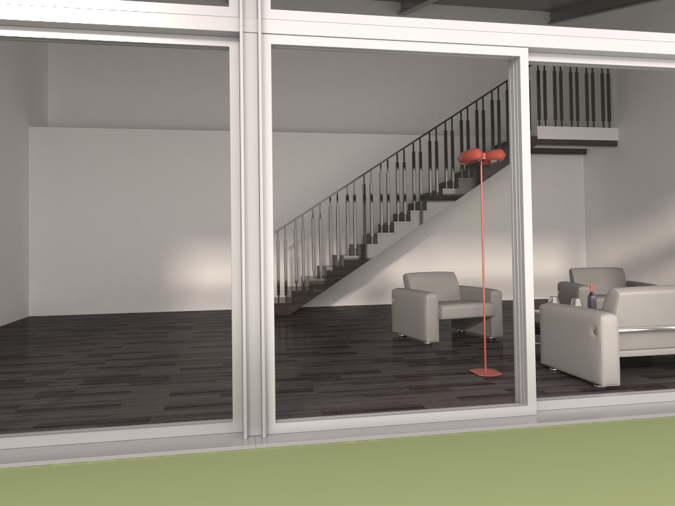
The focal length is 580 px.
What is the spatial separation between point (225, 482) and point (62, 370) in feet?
10.1

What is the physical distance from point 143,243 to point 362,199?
3.74 metres

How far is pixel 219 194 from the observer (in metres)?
9.78

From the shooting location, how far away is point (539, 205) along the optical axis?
10.8 meters

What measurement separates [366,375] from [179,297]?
571 centimetres

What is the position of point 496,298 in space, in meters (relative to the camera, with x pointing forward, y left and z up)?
(6.31, -1.71, -0.73)

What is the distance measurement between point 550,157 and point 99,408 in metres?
9.35

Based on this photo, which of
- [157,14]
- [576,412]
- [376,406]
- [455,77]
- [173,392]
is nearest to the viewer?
[157,14]

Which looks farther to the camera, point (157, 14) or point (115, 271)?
point (115, 271)

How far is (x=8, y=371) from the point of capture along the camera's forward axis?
5.01 m

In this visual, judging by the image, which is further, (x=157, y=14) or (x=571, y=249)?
(x=571, y=249)

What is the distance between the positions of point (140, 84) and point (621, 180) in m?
8.62

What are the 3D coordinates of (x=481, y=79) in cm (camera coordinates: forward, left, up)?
(1179, -291, 305)

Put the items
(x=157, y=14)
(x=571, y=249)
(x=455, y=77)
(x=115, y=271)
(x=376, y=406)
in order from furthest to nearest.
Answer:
(x=455, y=77)
(x=571, y=249)
(x=115, y=271)
(x=376, y=406)
(x=157, y=14)

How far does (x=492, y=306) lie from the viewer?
6225 mm

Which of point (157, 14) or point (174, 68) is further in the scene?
point (174, 68)

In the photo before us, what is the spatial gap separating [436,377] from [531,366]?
1.20m

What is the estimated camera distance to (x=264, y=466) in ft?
9.10

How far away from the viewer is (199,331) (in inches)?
287

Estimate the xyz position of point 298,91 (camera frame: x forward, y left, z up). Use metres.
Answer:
(11.09, 0.74, 2.64)

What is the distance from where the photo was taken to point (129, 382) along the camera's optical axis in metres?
4.55

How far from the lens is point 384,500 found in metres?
2.38

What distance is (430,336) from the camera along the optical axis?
6018 mm
